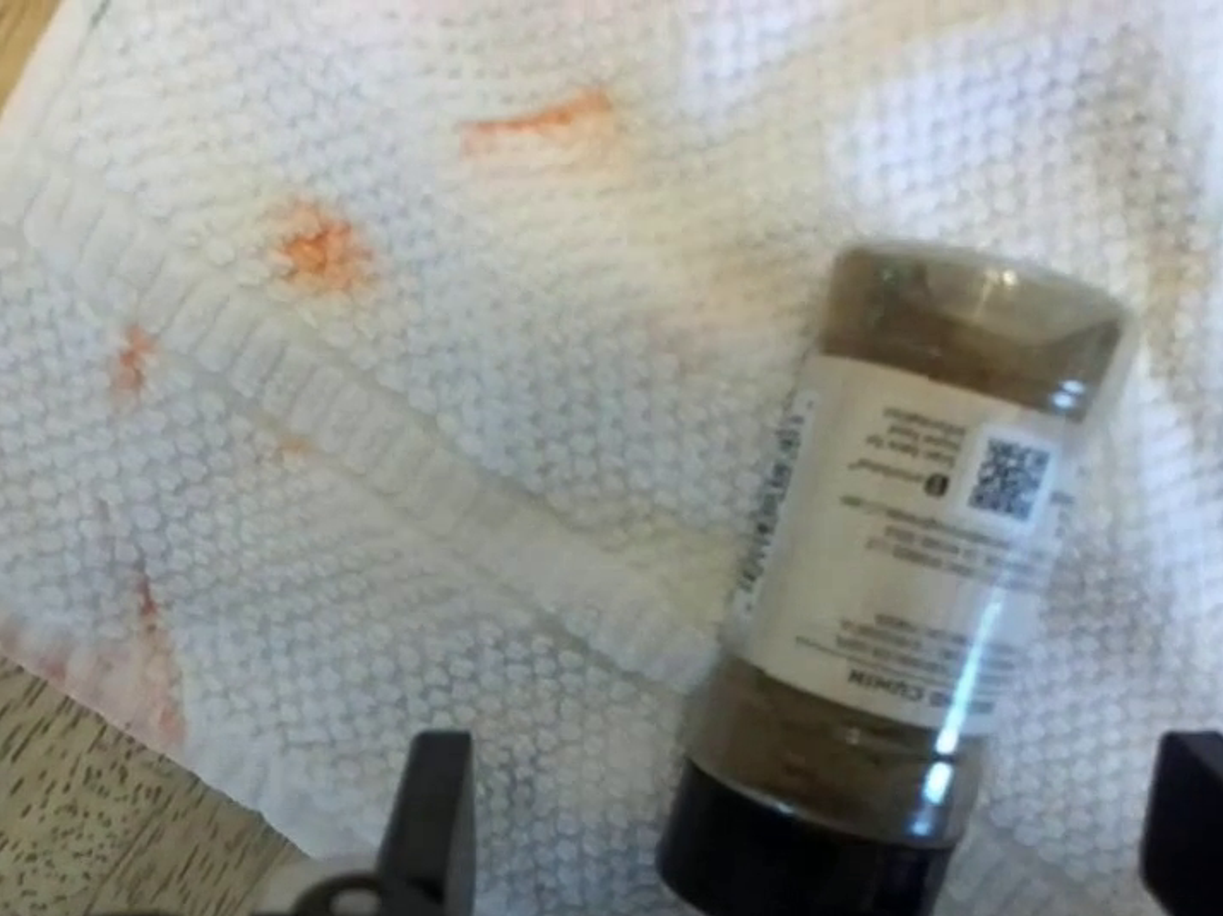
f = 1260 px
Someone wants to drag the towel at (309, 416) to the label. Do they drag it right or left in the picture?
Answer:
right
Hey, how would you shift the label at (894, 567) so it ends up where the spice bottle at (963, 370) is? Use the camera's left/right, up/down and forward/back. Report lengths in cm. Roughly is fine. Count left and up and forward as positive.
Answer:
[-1, 3, -1]
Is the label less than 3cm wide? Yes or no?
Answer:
no
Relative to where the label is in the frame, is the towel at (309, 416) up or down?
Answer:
up
